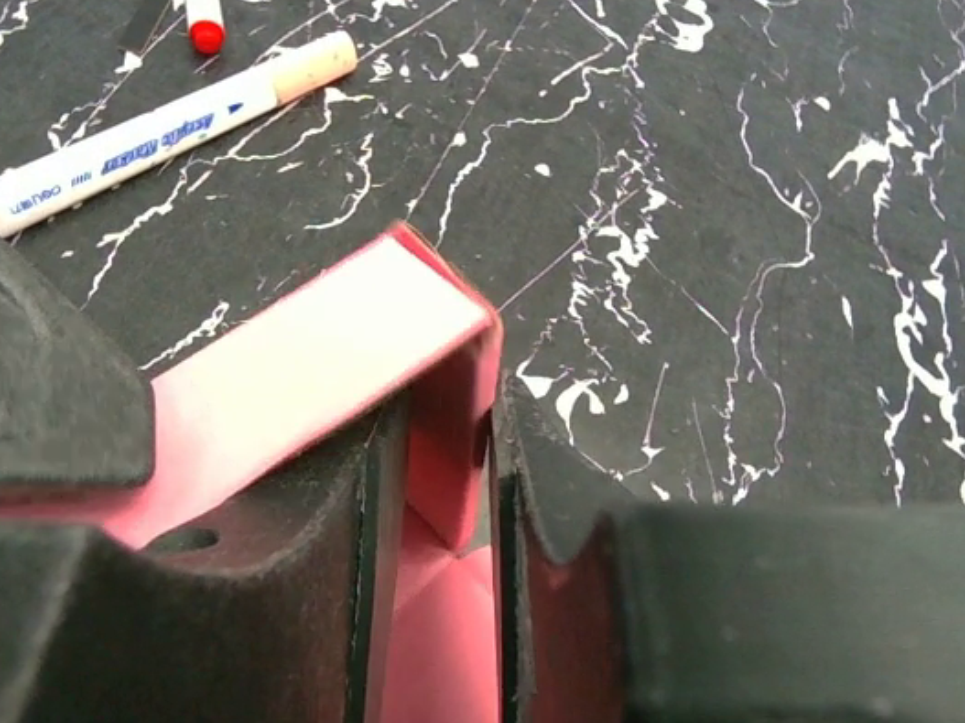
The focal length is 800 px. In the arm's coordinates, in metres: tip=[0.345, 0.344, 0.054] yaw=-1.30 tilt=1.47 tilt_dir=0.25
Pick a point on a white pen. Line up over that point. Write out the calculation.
White pen: at (72, 172)
Going straight down, the gripper lands at: (414, 472)
Offset right in the picture ~ -0.087 m
Offset up in the picture ~ 0.064 m
Picture right, in the arm's axes = (cos(yaw), sin(yaw)) = (cos(-1.30), sin(-1.30)) = (0.267, -0.964)
Picture up, in the arm's axes = (-sin(yaw), cos(yaw)) = (0.964, 0.267)
Move = offset right * picture right + offset up * picture up = -0.087 * (0.267, -0.964) + 0.064 * (0.964, 0.267) = (0.038, 0.101) m
Goal = tip + move = (0.345, 0.344) + (0.038, 0.101) = (0.383, 0.445) m
Length of the move = sqrt(0.038**2 + 0.101**2) = 0.108 m
Lined up already (within 0.02 m)? 0.108 >= 0.02, so no
